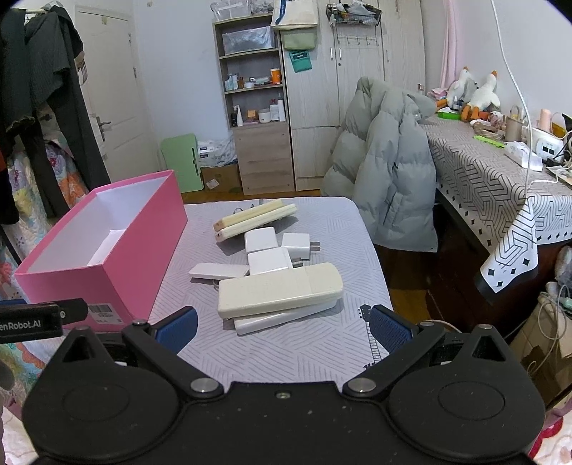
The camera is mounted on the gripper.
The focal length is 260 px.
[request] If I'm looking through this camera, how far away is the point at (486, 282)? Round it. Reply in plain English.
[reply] Along the camera's viewing axis, the point at (486, 282) is 0.48 metres out.
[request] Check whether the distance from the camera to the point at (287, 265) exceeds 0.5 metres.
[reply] no
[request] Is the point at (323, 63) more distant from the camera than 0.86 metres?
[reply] yes
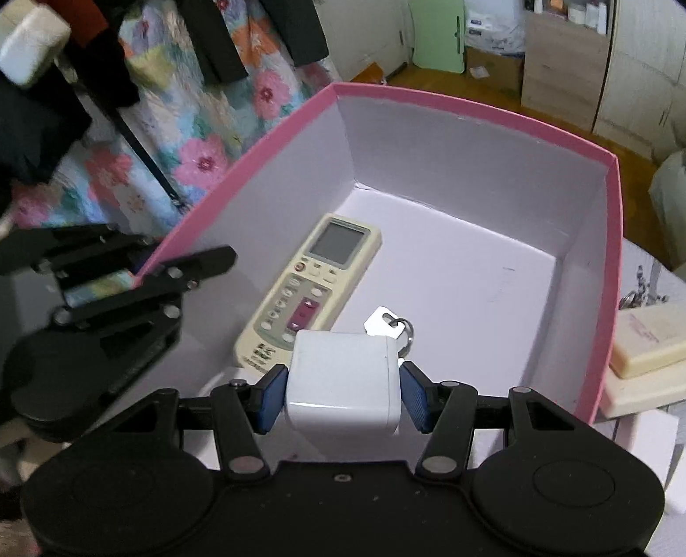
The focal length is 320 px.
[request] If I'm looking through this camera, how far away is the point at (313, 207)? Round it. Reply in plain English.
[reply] Along the camera's viewing axis, the point at (313, 207) is 0.26 metres out.
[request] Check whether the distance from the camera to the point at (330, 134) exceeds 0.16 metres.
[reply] yes
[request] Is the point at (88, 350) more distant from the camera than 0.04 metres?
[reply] yes
